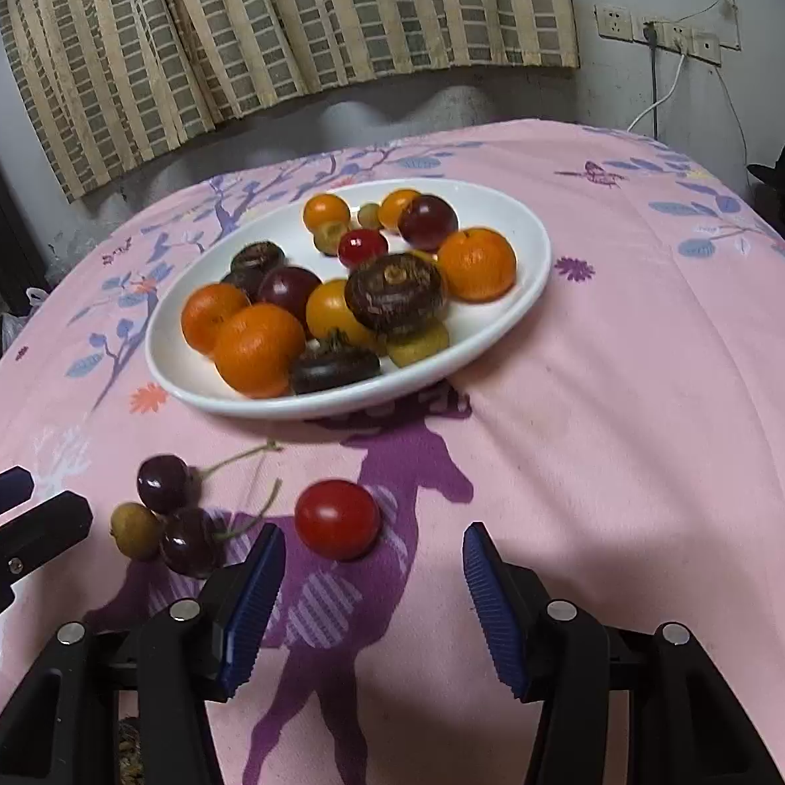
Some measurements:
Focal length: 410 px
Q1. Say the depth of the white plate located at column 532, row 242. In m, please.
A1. 0.206 m

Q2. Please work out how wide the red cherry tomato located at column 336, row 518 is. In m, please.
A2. 0.033 m

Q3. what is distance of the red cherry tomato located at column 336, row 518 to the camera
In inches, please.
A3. 5.4 in

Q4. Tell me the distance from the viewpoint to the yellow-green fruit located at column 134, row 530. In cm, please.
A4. 15.5 cm

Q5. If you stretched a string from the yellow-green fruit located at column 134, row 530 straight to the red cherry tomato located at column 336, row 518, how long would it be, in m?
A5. 0.097 m

